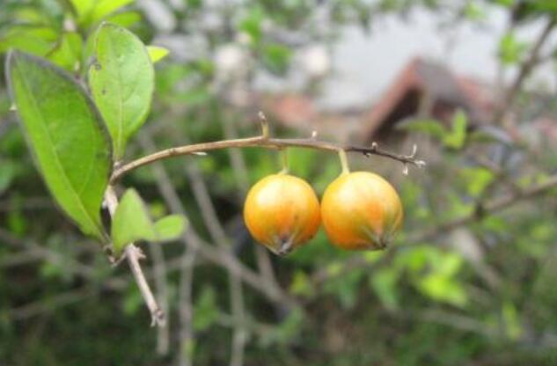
Give me the width of the yellow orange fruit at column 361, row 211, please. (Unit: centimetres) -> 1.1
What's the z-distance of the green leaf at column 62, row 137 from the camera (centimetres)? -> 14.9
How much is the distance from the green leaf at column 62, row 137 to the yellow orange fruit at column 361, row 211 (centimetres)? -> 4.1
